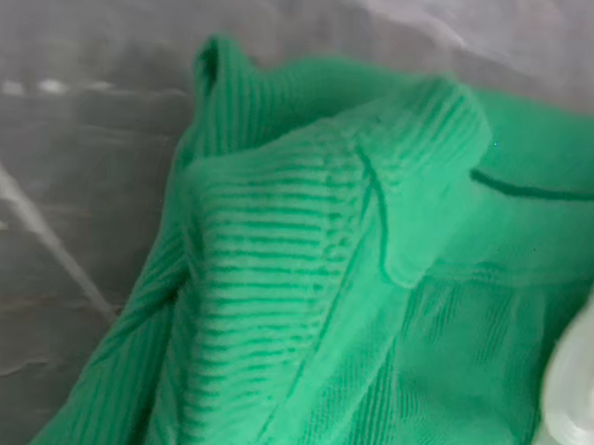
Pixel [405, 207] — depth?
12.4 centimeters

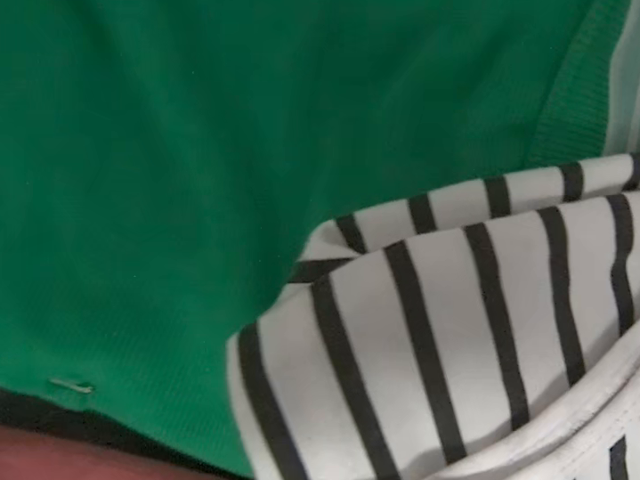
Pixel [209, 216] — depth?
17.3 centimeters

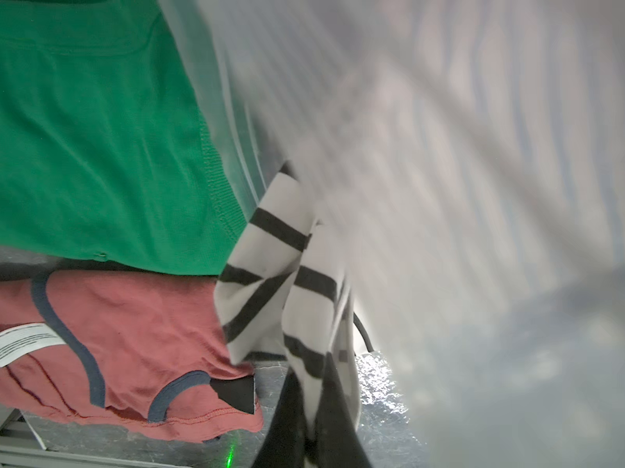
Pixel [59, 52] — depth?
15.3 centimeters

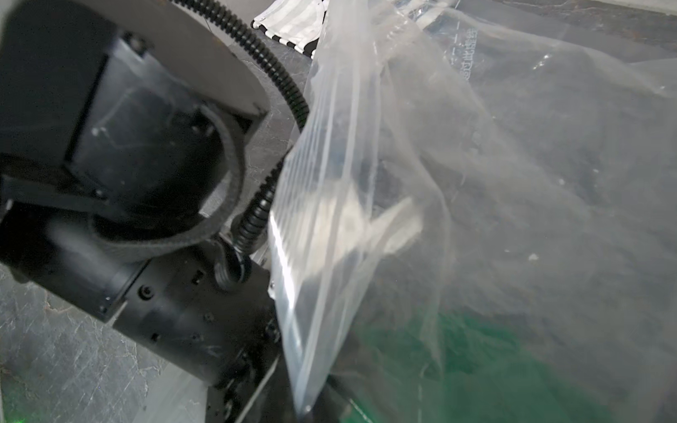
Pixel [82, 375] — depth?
22.7 centimeters

